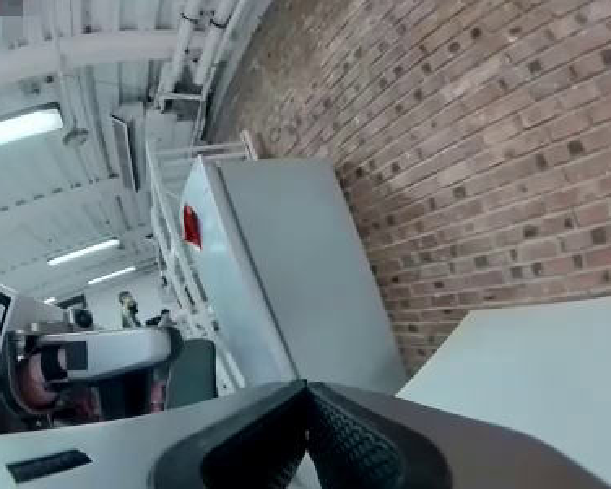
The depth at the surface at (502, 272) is 0.651 m.
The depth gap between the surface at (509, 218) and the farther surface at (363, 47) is 0.210 m.
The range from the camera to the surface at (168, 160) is 1.266 m.
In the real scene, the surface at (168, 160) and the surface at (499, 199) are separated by 1.546 m, point to point.
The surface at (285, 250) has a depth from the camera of 0.797 m.
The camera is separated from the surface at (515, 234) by 0.599 m.
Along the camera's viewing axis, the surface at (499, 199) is 0.617 m out.
